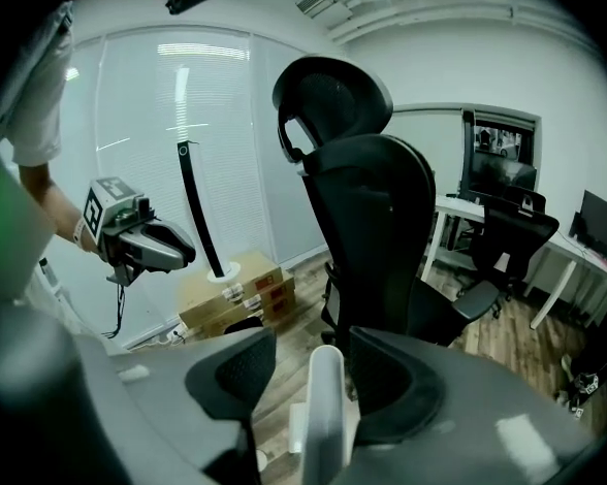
**Estimate the camera's range to pixel (x=212, y=327). (Unit: inches)**
31.8

**For my depth test, please say which of pixel (x=265, y=157) and pixel (x=314, y=221) is the farther object.**
pixel (x=314, y=221)

**How far back from the lens is pixel (x=252, y=266), in inches?**
41.9

**Which one's nearer, pixel (x=334, y=305) or pixel (x=179, y=301)?**
pixel (x=334, y=305)

**Can you estimate how far pixel (x=265, y=157) is from pixel (x=212, y=327), in inches?**
53.3

**How far does pixel (x=301, y=231) lie from the point of view of this shot, in inches?**
69.3

